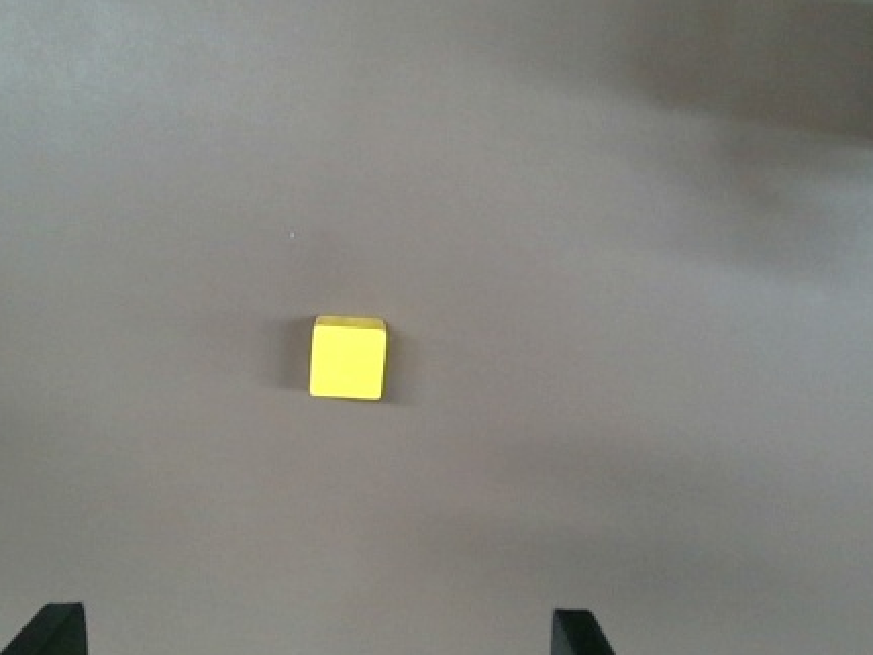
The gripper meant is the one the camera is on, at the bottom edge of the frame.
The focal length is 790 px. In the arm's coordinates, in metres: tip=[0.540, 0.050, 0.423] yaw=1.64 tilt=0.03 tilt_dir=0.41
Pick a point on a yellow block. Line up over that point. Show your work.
Yellow block: pixel (347, 354)
Spot straight below the gripper: (351, 351)
Gap right in the picture ≈ -0.002 m
Gap up in the picture ≈ -0.002 m
Picture right, in the arm's axes = (cos(yaw), sin(yaw)) = (cos(1.64), sin(1.64)) = (-0.069, 0.998)
Picture up, in the arm's axes = (-sin(yaw), cos(yaw)) = (-0.998, -0.069)
Move = gap right × picture right + gap up × picture up = -0.002 × (-0.069, 0.998) + (-0.002) × (-0.998, -0.069) = (0.002, -0.002) m
New position = tip + move = (0.540, 0.050) + (0.002, -0.002) = (0.542, 0.048) m
Length of the move = √(0.002² + (-0.002)²) = 0.003 m
Lined up before moving (within 0.02 m)? 0.003 < 0.02, so yes
